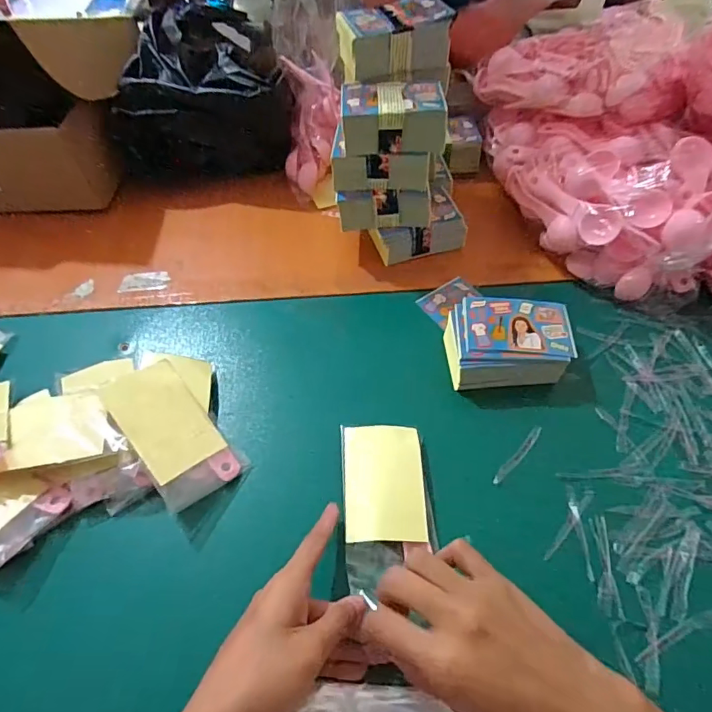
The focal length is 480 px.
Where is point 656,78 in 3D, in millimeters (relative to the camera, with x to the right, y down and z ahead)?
(318, -294, 511)

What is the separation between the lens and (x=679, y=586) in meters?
0.332

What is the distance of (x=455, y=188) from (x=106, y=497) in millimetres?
504

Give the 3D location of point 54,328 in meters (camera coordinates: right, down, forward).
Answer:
(-0.302, -0.028, 0.483)

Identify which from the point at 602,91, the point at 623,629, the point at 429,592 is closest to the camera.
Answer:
the point at 429,592

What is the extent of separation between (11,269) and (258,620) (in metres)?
0.479

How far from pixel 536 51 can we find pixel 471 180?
0.146m

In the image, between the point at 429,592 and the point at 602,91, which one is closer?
the point at 429,592

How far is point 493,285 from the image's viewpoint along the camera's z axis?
1.645 feet

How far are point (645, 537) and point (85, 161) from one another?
2.170 ft

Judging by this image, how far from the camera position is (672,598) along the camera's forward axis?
0.328 m

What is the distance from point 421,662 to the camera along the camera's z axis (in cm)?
24.3

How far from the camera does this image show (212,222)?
0.550 metres

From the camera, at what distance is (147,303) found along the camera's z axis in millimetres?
506

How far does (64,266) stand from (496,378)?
470mm

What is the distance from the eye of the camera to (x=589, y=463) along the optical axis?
389 mm

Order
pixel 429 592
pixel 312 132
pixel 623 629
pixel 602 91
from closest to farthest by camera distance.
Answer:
1. pixel 429 592
2. pixel 623 629
3. pixel 602 91
4. pixel 312 132

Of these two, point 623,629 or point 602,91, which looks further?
point 602,91

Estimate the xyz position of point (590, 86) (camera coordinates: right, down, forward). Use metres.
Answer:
(0.242, -0.279, 0.498)

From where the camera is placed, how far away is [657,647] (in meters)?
0.311

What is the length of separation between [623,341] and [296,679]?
1.296ft

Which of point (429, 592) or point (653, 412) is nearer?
point (429, 592)

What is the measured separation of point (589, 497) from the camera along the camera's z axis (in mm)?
373
